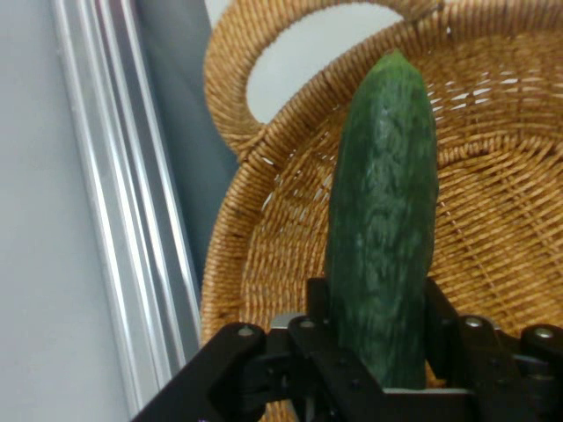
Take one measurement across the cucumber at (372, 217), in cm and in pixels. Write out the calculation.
True span ≈ 3.1 cm
Edges: (329, 215), (433, 222)
Apparent span = √((433 − 329)² + (222 − 215)²) = 104 px
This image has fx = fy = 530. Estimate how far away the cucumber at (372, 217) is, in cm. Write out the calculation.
Distance from the camera = focal length × true span ÷ apparent span = 530 × 3.1 ÷ 104 = 15.8 cm
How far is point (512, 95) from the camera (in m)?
0.239
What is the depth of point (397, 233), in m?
0.151
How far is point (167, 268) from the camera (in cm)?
49.8
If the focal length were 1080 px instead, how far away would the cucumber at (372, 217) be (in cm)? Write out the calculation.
Distance from the camera = focal length × true span ÷ apparent span = 1080 × 3.1 ÷ 104 = 32.2 cm
